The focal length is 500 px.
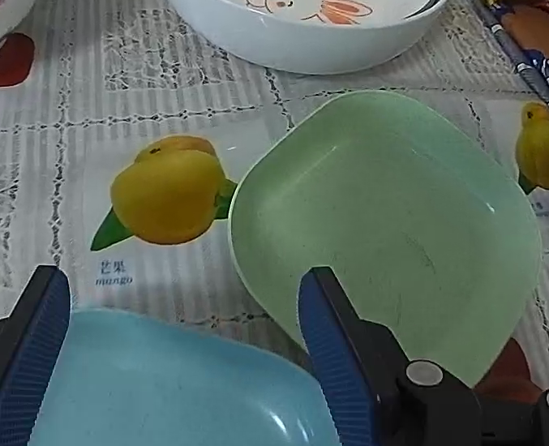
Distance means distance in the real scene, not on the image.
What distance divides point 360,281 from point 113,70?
18.3cm

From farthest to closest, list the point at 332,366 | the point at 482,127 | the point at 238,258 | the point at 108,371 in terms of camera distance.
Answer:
the point at 482,127 → the point at 238,258 → the point at 108,371 → the point at 332,366

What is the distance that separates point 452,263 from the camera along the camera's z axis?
25.0 cm

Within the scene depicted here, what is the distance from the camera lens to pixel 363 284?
0.238 meters

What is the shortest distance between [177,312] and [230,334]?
0.084 ft

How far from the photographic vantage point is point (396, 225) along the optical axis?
255 millimetres

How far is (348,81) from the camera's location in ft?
0.968

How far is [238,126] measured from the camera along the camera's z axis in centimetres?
26.5

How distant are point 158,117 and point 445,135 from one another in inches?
6.15

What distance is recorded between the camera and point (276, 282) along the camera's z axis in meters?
0.225

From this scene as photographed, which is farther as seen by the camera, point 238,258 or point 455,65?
point 455,65

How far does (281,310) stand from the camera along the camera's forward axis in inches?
8.42

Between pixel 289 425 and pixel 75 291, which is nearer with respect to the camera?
pixel 289 425

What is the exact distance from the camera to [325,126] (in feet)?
0.816

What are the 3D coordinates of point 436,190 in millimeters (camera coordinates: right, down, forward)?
(90, -16, 267)

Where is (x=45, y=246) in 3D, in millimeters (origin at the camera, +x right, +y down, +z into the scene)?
(-106, 13, 216)

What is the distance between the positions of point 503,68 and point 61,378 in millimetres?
343

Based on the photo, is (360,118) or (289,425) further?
(360,118)

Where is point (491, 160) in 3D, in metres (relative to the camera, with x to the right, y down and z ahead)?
(0.115, -0.029, 0.245)

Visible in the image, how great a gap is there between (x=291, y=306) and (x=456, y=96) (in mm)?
176

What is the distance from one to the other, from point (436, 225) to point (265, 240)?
0.095 m

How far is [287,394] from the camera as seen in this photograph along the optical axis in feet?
0.593

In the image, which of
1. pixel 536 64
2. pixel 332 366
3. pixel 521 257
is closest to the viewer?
pixel 332 366
